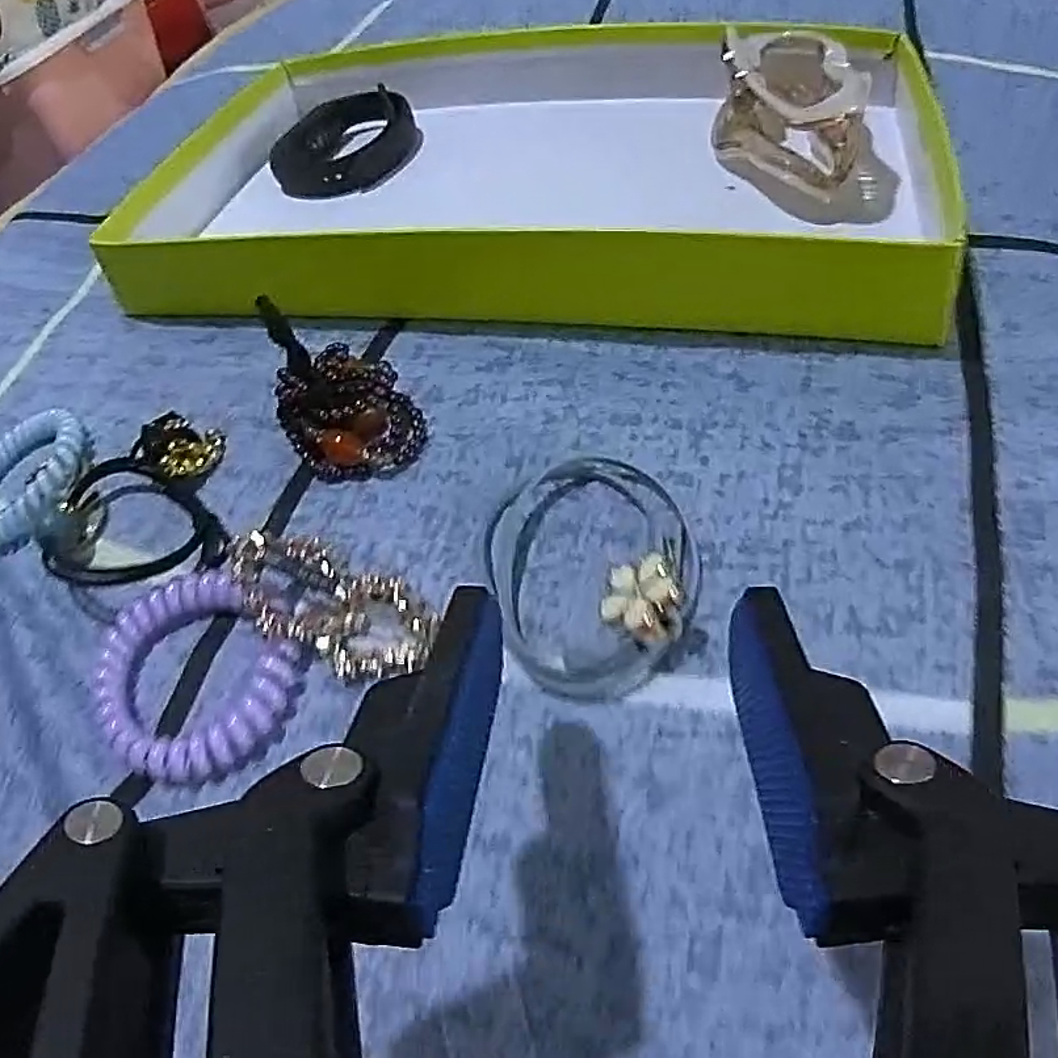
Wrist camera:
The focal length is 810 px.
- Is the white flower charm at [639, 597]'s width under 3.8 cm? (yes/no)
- yes
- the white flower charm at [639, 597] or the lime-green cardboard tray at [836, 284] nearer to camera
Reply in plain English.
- The white flower charm is the nearer one.
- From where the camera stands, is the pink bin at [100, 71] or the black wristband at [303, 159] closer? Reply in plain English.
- The black wristband sits closer.
